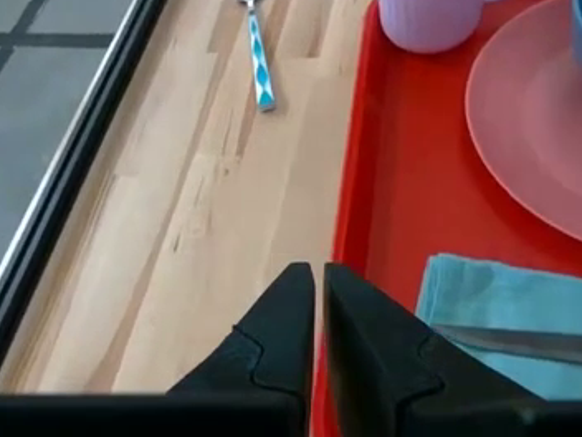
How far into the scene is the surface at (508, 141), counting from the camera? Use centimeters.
39.5 cm.

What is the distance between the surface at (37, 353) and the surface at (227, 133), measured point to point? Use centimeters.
23.1 cm.

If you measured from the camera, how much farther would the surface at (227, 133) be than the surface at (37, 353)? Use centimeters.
6.8 cm.

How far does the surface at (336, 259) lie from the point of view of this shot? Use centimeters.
36.8 cm.

